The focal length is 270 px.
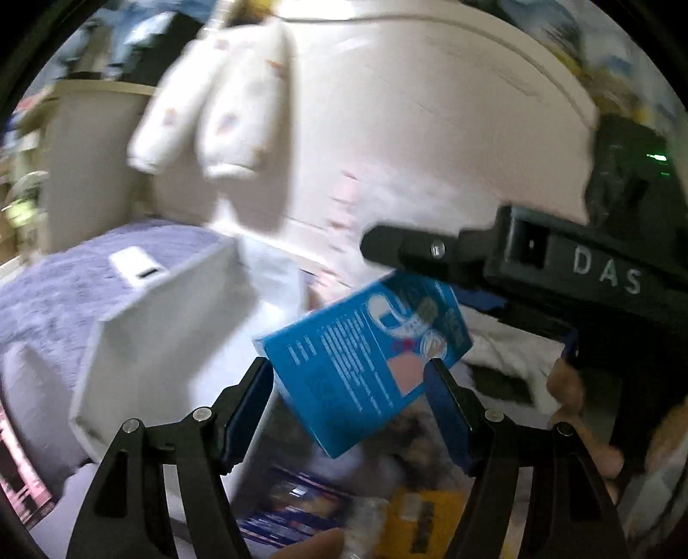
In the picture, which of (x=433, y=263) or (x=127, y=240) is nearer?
(x=433, y=263)

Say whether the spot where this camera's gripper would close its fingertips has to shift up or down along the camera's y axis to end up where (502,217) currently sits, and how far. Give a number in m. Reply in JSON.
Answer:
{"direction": "up", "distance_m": 0.055}

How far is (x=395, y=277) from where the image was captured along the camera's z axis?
5.64 inches

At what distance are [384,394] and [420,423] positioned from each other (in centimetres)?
23.7

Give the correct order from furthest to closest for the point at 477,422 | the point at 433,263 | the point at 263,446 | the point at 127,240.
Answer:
the point at 127,240 > the point at 263,446 > the point at 433,263 > the point at 477,422

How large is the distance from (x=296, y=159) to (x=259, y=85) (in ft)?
0.635

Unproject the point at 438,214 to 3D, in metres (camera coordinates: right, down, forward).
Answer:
(0.155, -0.137, 0.429)

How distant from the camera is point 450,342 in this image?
0.149 metres

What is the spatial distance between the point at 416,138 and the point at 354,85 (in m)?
0.178

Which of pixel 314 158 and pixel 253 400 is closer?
pixel 253 400

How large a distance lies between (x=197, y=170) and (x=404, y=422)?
2.356 feet

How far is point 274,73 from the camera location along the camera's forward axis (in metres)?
0.387

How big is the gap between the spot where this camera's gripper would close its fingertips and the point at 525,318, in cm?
10.7

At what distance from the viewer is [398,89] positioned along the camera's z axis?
0.426 meters

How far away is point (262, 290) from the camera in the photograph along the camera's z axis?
413 millimetres

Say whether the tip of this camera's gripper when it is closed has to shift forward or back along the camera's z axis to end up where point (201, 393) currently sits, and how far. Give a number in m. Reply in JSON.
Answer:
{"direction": "forward", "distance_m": 0.120}

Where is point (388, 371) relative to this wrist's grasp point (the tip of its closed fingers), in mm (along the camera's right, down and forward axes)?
(20, 6, 2)

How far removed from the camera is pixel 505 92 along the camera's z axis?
1.240 ft

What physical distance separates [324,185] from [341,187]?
0.054m

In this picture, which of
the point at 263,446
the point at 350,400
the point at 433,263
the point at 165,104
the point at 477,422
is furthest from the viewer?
the point at 165,104

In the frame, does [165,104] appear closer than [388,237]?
No

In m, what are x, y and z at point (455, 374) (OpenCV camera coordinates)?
(0.193, 0.147, 0.439)

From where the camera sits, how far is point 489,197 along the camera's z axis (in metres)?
0.458

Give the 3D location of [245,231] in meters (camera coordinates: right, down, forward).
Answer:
(-0.259, -0.154, 0.613)

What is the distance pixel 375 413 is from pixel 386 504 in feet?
0.566

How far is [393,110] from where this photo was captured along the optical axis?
1.472 ft

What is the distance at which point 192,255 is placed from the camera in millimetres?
469
